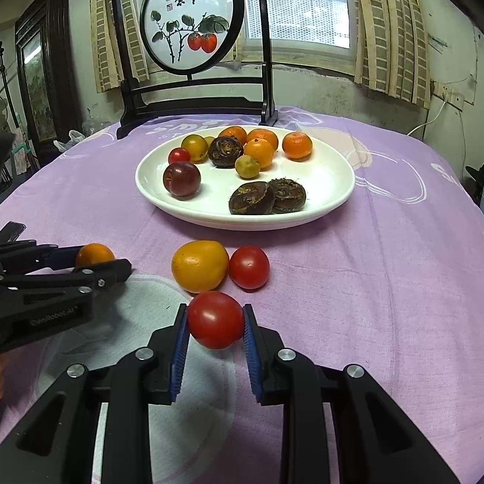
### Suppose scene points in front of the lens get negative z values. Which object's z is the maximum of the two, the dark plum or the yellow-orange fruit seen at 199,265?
the yellow-orange fruit

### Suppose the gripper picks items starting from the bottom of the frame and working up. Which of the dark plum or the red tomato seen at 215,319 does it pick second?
the dark plum

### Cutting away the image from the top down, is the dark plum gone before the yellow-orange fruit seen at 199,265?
yes

